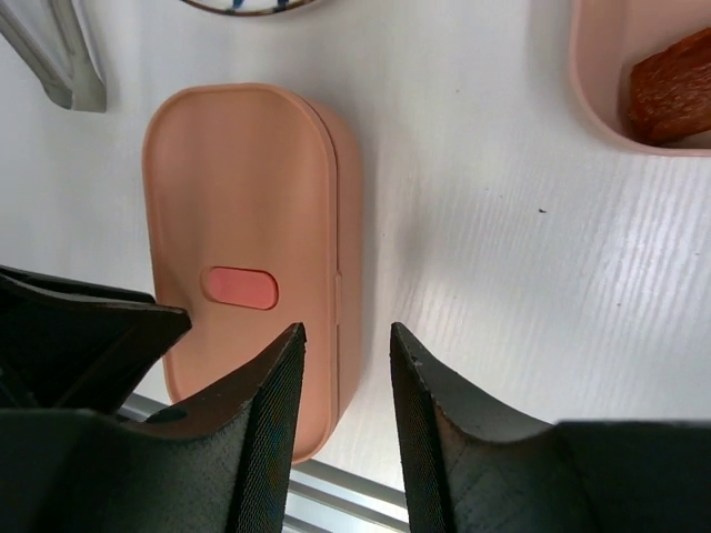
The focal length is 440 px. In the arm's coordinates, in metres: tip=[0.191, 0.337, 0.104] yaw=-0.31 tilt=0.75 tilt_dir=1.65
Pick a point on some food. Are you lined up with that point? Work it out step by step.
Food: pixel (670, 108)
Spot straight below the gripper: (404, 275)
Error right in the image ≈ 0.108 m
Error up in the image ≈ 0.079 m
Image right, in the arm's axes = (cos(yaw), sin(yaw)) = (cos(-0.31), sin(-0.31)) = (0.952, -0.305)
Image up, in the arm's axes = (-sin(yaw), cos(yaw)) = (0.305, 0.952)
Move = error right × image right + error up × image up = 0.108 × (0.952, -0.305) + 0.079 × (0.305, 0.952) = (0.127, 0.042) m
Goal = tip + move = (0.191, 0.337) + (0.127, 0.042) = (0.318, 0.379) m
Distance to move = √(0.127² + 0.042²) = 0.134 m
Lined up (within 0.02 m)? 0.134 ≥ 0.02, so no
